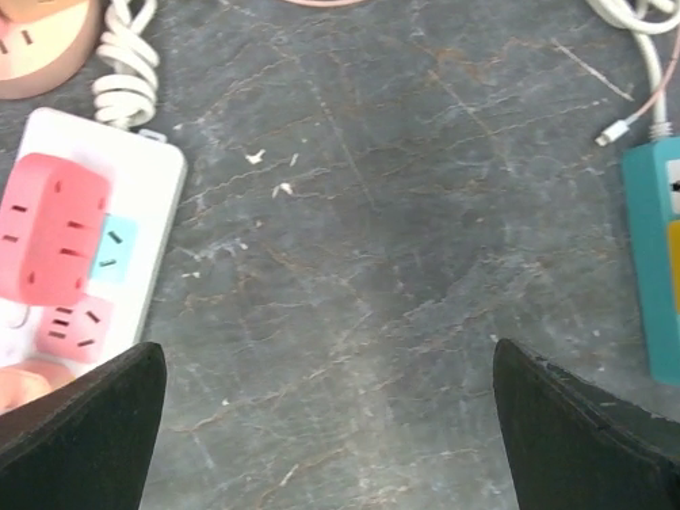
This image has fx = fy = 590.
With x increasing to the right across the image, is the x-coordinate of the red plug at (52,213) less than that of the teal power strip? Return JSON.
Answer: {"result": "yes"}
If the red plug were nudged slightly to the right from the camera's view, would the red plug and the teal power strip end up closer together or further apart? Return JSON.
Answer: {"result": "closer together"}
